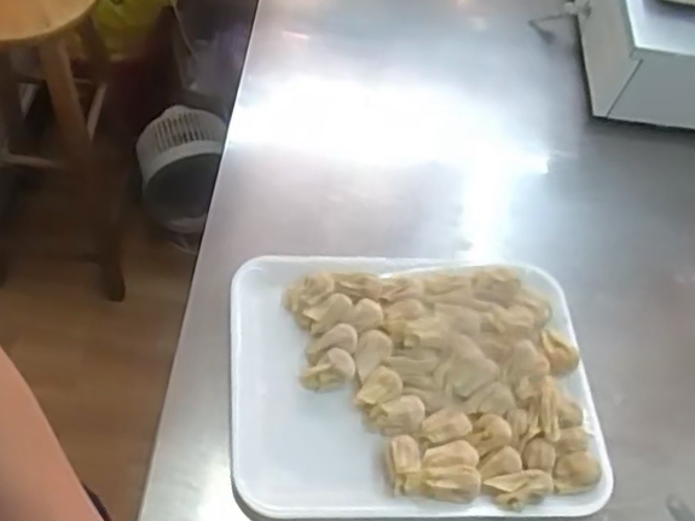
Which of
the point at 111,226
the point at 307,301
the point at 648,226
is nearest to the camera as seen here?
the point at 307,301

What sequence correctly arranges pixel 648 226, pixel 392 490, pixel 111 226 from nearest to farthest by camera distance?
pixel 392 490 < pixel 648 226 < pixel 111 226

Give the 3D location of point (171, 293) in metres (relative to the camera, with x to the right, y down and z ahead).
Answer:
(-0.382, 0.071, 1.596)

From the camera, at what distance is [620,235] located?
82.7cm

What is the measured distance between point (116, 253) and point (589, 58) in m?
1.036

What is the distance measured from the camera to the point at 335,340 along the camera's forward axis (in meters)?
0.699

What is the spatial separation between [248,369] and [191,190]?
894mm

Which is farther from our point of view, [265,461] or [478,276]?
[478,276]

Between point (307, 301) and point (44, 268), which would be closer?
point (307, 301)

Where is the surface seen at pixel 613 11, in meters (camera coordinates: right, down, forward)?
(0.308, -0.291, 0.953)

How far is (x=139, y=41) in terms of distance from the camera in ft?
4.998

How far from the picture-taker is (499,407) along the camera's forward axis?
69.0 cm

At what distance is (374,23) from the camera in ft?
4.200

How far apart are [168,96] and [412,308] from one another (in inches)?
41.24

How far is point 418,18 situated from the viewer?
4.072ft

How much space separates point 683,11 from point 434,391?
49.6 centimetres

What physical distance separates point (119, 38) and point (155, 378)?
0.708 meters

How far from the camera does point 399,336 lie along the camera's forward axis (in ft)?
2.309

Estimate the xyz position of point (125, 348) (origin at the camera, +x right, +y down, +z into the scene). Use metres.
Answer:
(-0.483, 0.192, 1.589)

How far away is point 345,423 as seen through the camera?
0.670 metres

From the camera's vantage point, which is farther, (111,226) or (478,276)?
(111,226)

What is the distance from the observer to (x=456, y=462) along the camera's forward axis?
64.7 centimetres

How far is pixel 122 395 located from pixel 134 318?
0.555 ft
